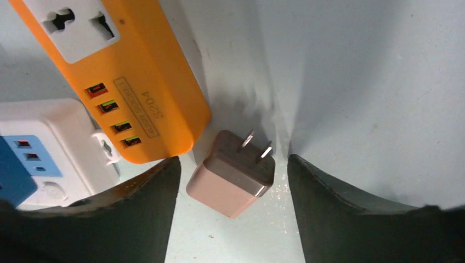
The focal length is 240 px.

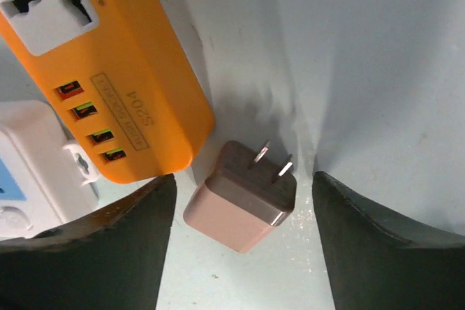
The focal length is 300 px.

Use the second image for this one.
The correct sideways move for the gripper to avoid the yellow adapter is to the right.
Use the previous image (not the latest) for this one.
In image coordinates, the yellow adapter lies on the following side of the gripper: left.
